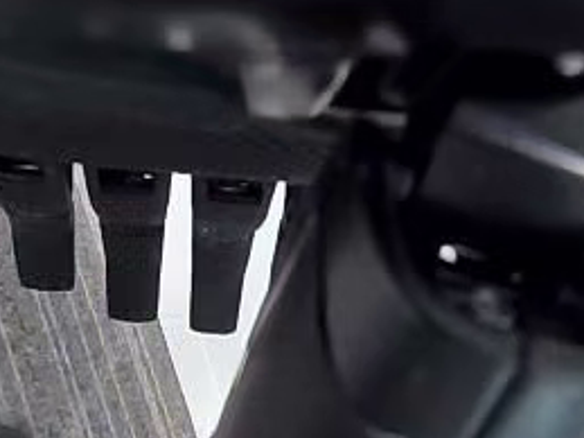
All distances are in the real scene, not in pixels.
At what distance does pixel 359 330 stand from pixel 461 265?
11 mm

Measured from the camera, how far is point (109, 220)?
0.134m

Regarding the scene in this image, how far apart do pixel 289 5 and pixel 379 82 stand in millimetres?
11

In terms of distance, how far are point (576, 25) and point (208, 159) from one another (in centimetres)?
4.2

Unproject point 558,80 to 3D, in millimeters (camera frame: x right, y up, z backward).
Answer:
(20, 10, -55)

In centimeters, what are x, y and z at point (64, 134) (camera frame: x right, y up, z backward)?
(-2.5, 0.9, -7.7)

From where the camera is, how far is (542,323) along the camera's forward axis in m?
0.054

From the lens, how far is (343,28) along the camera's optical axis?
53mm

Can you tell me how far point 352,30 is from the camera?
5.4 cm

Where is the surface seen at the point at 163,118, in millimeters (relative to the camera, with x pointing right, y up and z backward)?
(-12, 9, -65)

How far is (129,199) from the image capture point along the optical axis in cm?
12.5

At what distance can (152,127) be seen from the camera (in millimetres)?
73

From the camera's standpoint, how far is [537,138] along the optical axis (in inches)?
2.15

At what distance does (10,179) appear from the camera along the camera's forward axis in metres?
0.111

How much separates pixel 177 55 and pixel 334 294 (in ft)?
0.073

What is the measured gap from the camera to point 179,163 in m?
0.086

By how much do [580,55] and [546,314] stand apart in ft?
0.064
